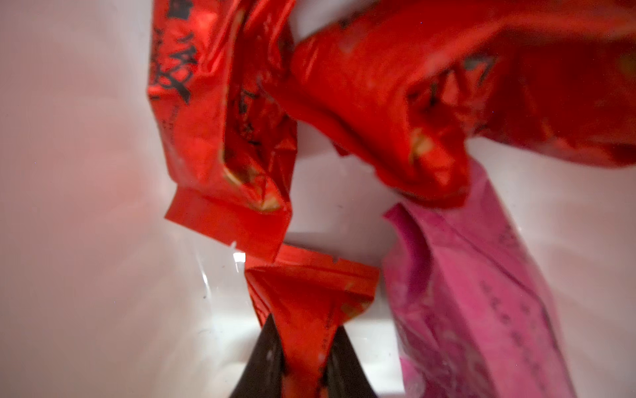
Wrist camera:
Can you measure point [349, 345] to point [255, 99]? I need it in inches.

around 3.0 in

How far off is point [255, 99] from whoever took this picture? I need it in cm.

around 6.3 cm

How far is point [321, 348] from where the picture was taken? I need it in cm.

around 6.7 cm

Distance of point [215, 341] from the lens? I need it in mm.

around 114 mm

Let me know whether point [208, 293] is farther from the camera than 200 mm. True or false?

false

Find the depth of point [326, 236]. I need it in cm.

around 9.5 cm

